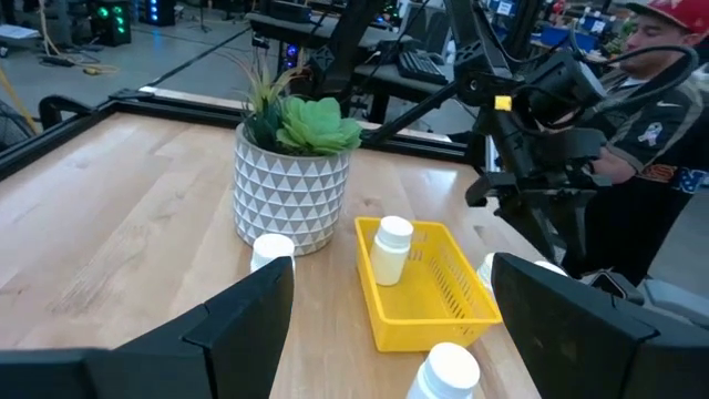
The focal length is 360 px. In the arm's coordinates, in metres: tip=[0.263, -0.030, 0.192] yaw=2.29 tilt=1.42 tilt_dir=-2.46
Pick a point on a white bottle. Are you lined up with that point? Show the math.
White bottle: at (447, 380)
Where the gripper would land if it went straight down: below the image
Offset right in the image ≈ 0.078 m
Offset up in the image ≈ 0.065 m
Image right, in the arm's axes = (cos(yaw), sin(yaw)) = (cos(2.29), sin(2.29)) = (-0.659, 0.752)
Image up, in the arm's axes = (-sin(yaw), cos(yaw)) = (-0.752, -0.659)
Move = offset right × image right + offset up × image up = 0.078 × (-0.659, 0.752) + 0.065 × (-0.752, -0.659) = (-0.100, 0.016) m
New position = tip + move = (0.263, -0.030) + (-0.100, 0.016) = (0.163, -0.014) m
Length of the move = √((-0.100)² + 0.016²) = 0.101 m
Lined up (within 0.02 m)? 0.101 ≥ 0.02, so no
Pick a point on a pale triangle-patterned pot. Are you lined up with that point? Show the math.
Pale triangle-patterned pot: at (289, 187)
Where the gripper would land if it went straight down: below the image
Offset right in the image ≈ -0.061 m
Offset up in the image ≈ 0.245 m
Image right, in the arm's axes = (cos(yaw), sin(yaw)) = (cos(2.29), sin(2.29)) = (-0.659, 0.752)
Image up, in the arm's axes = (-sin(yaw), cos(yaw)) = (-0.752, -0.659)
Move = offset right × image right + offset up × image up = -0.061 × (-0.659, 0.752) + 0.245 × (-0.752, -0.659) = (-0.144, -0.207) m
New position = tip + move = (0.263, -0.030) + (-0.144, -0.207) = (0.119, -0.237) m
Length of the move = √((-0.144)² + (-0.207)²) = 0.252 m
Lined up (within 0.02 m)? 0.252 ≥ 0.02, so no
